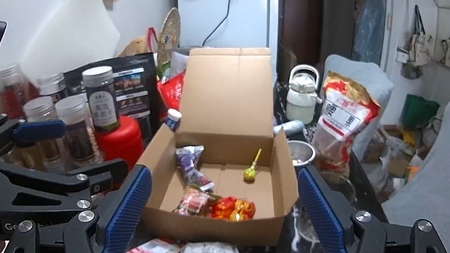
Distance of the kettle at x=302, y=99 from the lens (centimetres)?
71.3 cm or so.
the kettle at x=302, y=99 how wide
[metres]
I'd say 0.098 m.
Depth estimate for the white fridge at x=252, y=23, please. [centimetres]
It's about 110.9 cm away.
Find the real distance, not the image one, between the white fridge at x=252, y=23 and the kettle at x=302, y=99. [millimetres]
The distance is about 562 mm.
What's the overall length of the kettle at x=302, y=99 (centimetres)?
19.3 cm end to end.
